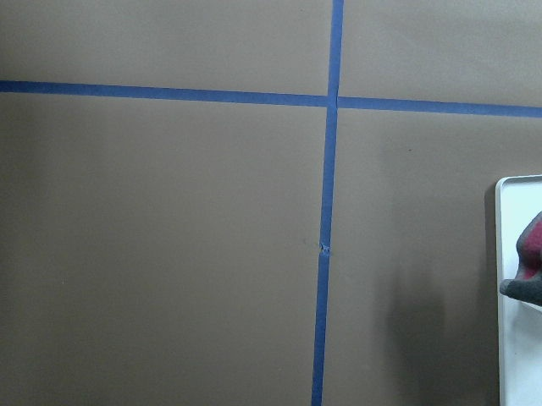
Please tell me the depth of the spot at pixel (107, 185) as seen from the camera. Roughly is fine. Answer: 35 centimeters
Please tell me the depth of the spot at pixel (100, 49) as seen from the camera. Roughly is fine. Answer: 35 centimeters
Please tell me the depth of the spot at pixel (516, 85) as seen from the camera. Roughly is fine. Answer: 36 centimeters
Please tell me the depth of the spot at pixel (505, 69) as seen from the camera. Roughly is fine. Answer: 36 centimeters
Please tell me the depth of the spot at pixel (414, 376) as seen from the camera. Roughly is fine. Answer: 37 centimeters
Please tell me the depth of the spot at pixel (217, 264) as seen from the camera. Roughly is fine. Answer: 36 centimeters
